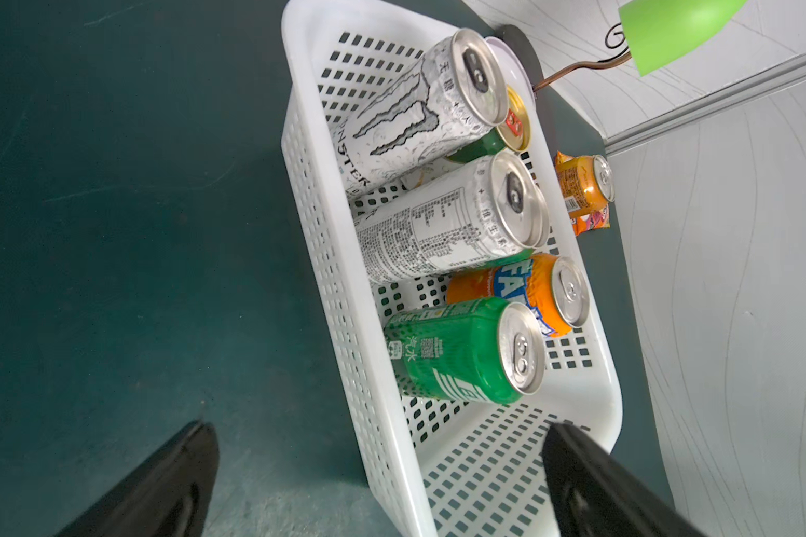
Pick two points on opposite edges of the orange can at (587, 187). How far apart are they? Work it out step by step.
Actual size: about 6.1 cm
Edges: (578, 157), (595, 210)
Size in pixels = sqrt((595 - 578)^2 + (210 - 157)^2) = 56 px
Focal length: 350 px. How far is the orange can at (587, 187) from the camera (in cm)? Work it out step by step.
Depth = focal length * actual size / size in pixels = 350 * 6.1 / 56 = 38.1 cm
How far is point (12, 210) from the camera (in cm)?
17.4
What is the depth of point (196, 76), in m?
0.245
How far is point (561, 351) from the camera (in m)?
0.334
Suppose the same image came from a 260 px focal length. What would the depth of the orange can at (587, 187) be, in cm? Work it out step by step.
Depth = focal length * actual size / size in pixels = 260 * 6.1 / 56 = 28.3 cm
